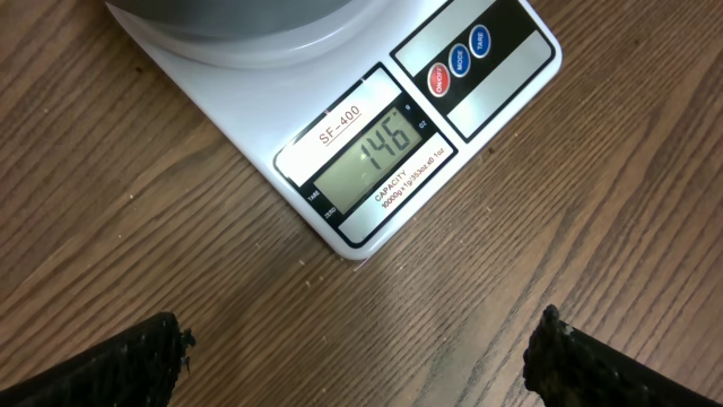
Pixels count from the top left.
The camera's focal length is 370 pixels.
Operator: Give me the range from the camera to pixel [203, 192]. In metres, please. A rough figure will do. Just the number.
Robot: 0.18
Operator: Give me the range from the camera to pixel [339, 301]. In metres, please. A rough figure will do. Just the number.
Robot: 0.18
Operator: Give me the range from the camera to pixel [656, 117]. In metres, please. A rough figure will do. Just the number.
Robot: 0.20
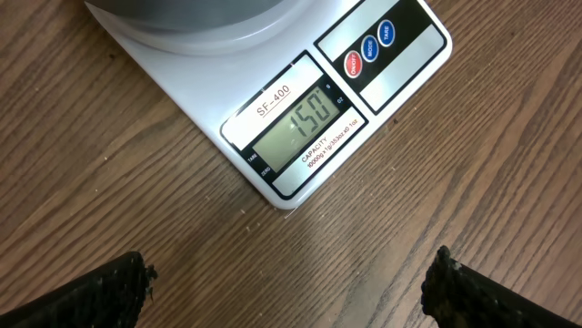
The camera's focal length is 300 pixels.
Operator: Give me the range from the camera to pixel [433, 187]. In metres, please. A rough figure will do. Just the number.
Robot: 0.19
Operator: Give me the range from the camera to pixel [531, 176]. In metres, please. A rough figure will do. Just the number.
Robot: 0.20
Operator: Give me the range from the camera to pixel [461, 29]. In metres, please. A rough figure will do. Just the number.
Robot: 0.20
